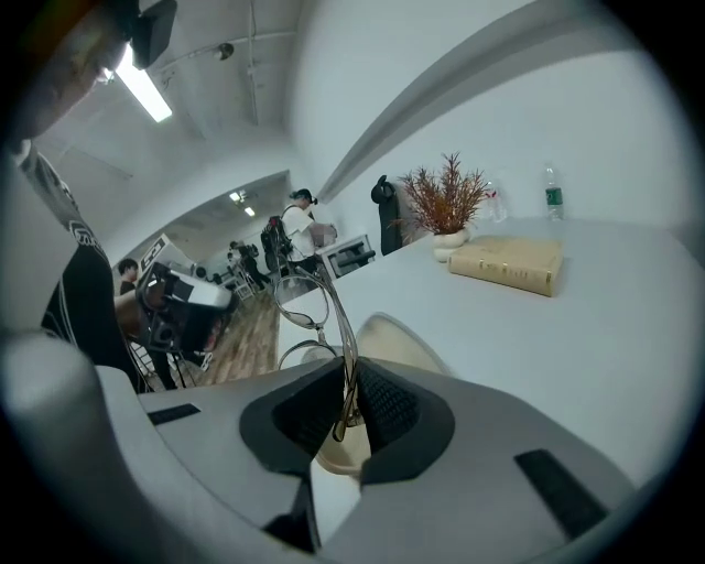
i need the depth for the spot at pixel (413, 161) 0.872 metres from the camera.
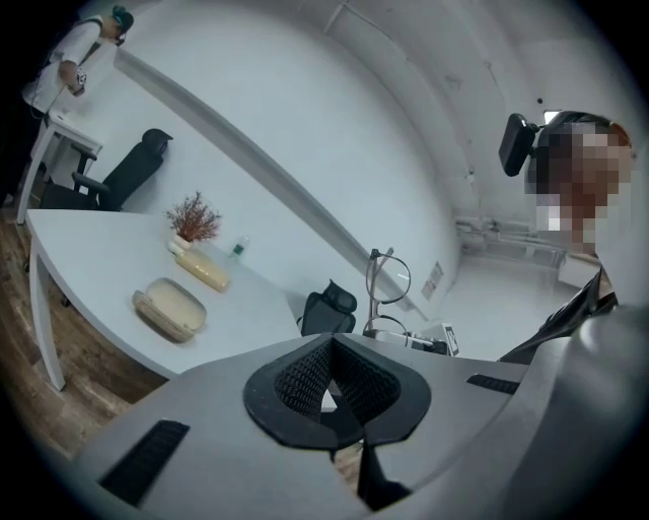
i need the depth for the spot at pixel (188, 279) 0.446 metres from the camera.
